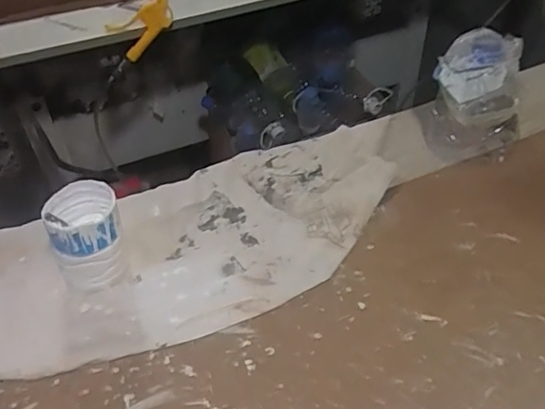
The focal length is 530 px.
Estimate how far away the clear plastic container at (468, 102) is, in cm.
59.2
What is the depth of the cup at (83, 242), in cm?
49.5
